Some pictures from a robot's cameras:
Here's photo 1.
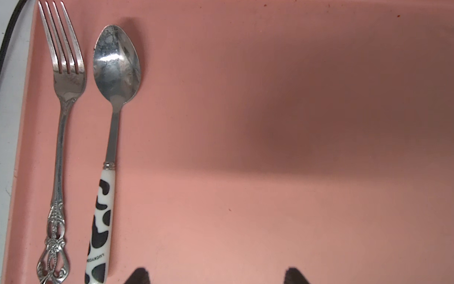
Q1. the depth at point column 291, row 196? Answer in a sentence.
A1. The depth of point column 291, row 196 is 19.3 cm.

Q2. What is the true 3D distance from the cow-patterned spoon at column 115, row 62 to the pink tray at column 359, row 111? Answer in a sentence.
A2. Taking depth into account, the cow-patterned spoon at column 115, row 62 and the pink tray at column 359, row 111 are 18.8 cm apart.

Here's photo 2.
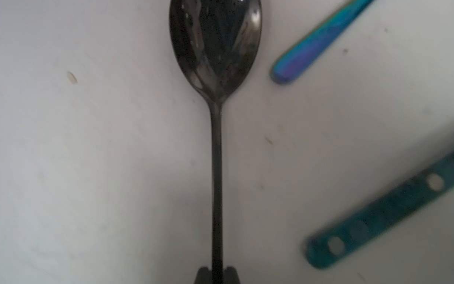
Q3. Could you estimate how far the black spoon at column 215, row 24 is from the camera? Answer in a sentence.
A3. From where the picture was taken, the black spoon at column 215, row 24 is about 9.8 cm away.

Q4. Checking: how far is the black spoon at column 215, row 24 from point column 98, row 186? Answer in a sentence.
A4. The black spoon at column 215, row 24 and point column 98, row 186 are 7.9 cm apart.

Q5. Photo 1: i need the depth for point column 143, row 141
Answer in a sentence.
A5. Point column 143, row 141 sits 19.5 cm from the camera.

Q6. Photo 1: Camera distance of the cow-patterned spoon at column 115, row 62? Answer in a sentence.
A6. The distance from the camera to the cow-patterned spoon at column 115, row 62 is 18.3 cm.

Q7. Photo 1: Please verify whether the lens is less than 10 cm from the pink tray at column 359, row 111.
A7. nope

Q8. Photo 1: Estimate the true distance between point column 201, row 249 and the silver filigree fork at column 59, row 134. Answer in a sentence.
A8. The straight-line distance between point column 201, row 249 and the silver filigree fork at column 59, row 134 is 14.0 cm.

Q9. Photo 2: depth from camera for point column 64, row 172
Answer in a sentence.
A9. The camera is separated from point column 64, row 172 by 10.4 cm.

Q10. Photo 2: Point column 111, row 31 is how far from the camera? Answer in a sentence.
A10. Point column 111, row 31 has a depth from the camera of 11.2 cm.

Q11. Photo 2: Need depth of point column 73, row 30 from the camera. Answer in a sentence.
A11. Point column 73, row 30 is at a depth of 11.2 cm.

